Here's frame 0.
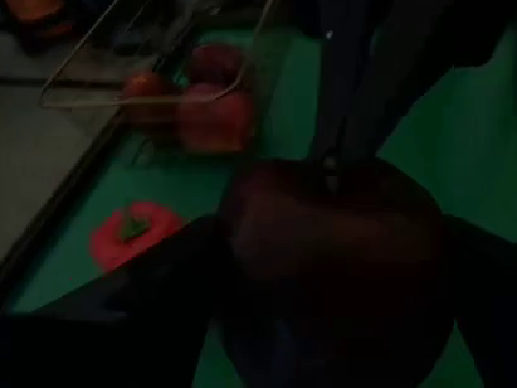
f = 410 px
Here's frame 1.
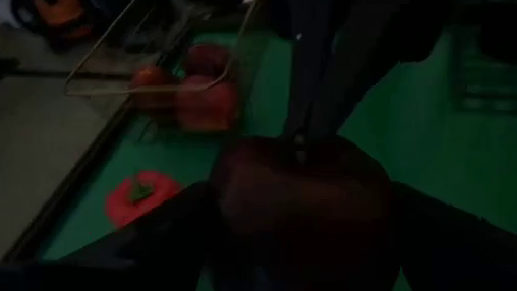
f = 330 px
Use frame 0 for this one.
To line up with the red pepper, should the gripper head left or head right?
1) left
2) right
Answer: 1) left
